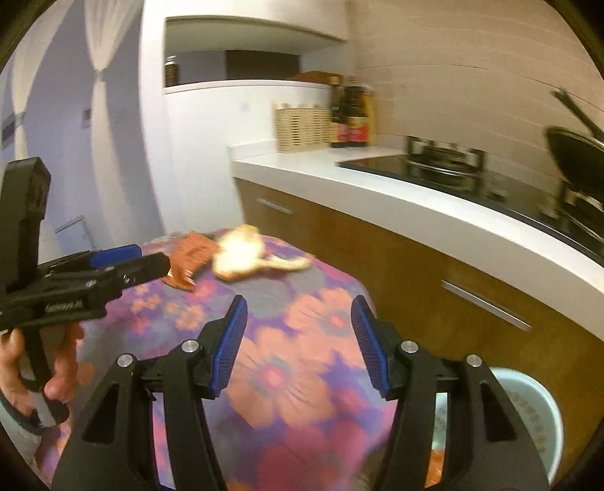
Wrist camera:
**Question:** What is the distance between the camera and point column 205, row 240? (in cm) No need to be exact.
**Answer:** From the lens, point column 205, row 240 is about 36cm away.

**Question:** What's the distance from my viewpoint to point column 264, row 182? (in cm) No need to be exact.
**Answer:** Point column 264, row 182 has a depth from the camera of 54cm.

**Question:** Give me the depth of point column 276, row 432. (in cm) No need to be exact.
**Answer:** The estimated depth of point column 276, row 432 from the camera is 14cm.

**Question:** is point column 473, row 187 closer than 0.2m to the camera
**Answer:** No

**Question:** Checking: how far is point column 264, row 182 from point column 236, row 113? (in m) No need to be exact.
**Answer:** The distance from point column 264, row 182 to point column 236, row 113 is 0.27m.

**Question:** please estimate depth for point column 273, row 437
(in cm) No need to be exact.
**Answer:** Point column 273, row 437 appears at a camera distance of 14cm.

